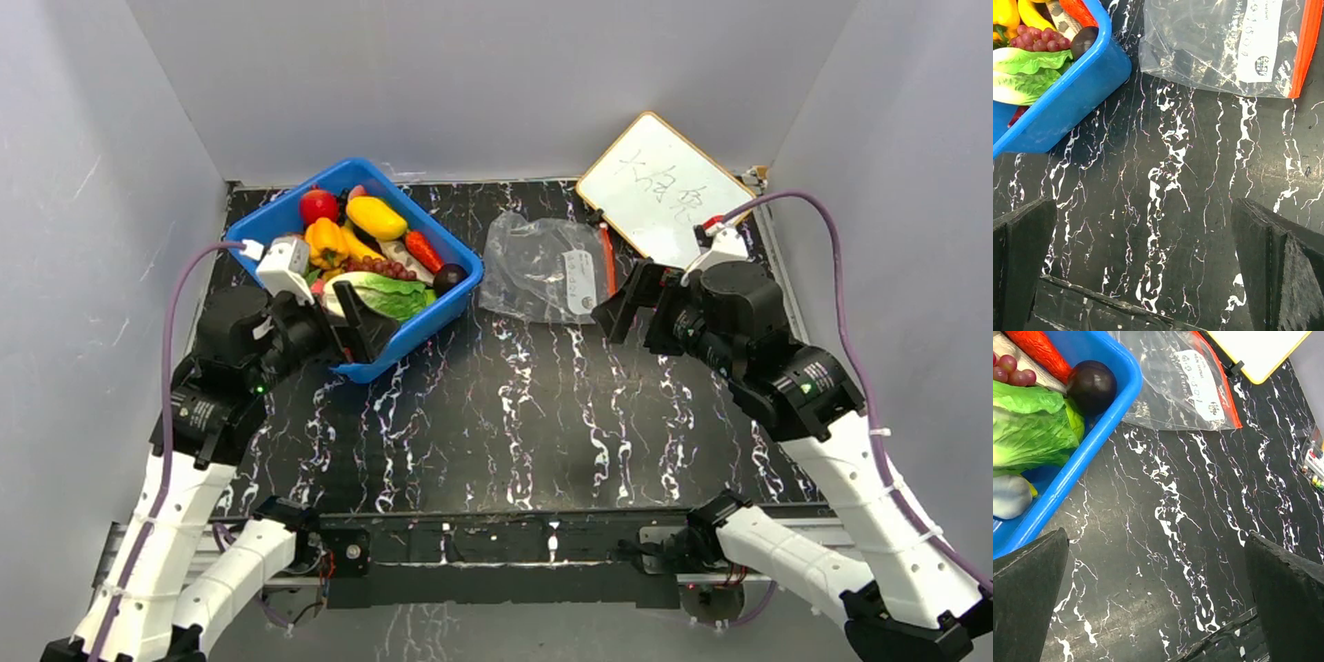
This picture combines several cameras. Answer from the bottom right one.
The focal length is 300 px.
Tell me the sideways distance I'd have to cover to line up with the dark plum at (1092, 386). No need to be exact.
left by 78 millimetres
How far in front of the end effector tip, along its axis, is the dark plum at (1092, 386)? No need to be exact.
245 millimetres
